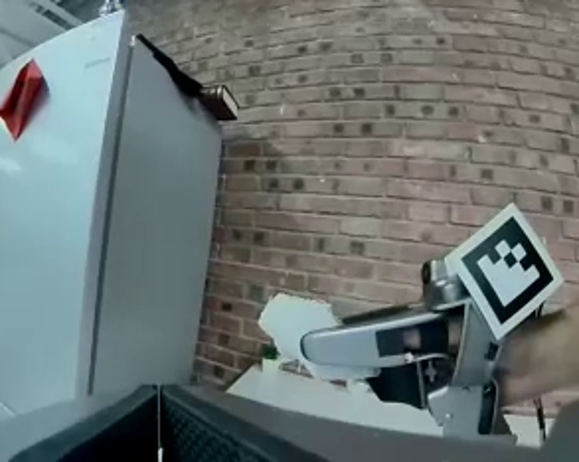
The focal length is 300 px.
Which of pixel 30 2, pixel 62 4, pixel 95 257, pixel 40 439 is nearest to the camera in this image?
pixel 40 439

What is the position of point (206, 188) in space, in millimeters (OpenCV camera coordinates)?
(-234, -127, 858)

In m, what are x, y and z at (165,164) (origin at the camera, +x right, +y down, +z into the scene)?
(-0.265, -0.152, 0.619)

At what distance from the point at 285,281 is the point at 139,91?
2.220 ft

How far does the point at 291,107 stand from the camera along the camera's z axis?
995mm

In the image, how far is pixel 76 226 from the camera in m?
0.393

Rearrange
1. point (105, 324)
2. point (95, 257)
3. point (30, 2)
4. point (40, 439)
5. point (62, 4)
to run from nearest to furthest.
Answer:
point (40, 439) < point (95, 257) < point (105, 324) < point (30, 2) < point (62, 4)

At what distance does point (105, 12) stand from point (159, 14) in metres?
0.825

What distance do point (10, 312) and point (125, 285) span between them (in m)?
0.259

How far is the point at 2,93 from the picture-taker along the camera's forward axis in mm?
460

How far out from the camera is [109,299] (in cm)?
46.0

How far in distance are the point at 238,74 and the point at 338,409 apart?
1.101 m

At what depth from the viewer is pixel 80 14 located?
49.60 inches

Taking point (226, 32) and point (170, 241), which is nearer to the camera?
point (170, 241)

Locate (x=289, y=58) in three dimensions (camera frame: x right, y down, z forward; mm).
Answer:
(35, -592, 1010)

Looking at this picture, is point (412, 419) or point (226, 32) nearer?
point (412, 419)

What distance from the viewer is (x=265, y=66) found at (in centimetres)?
102.4

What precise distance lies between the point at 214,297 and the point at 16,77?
86.1 centimetres

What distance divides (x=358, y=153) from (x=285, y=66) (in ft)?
1.280

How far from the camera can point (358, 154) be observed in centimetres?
95.0

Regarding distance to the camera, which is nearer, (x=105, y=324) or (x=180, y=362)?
(x=105, y=324)

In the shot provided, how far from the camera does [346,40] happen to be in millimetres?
983

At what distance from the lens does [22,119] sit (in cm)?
42.4
